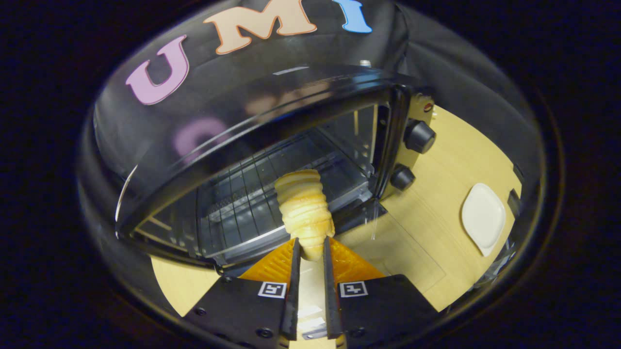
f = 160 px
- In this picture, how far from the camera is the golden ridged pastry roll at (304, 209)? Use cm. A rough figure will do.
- Estimated at 15 centimetres.
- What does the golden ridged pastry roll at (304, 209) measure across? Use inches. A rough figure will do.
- Something like 2 inches.
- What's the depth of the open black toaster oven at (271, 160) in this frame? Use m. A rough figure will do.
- Its depth is about 0.29 metres.
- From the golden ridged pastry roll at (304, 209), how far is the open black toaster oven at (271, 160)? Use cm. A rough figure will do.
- 18 centimetres
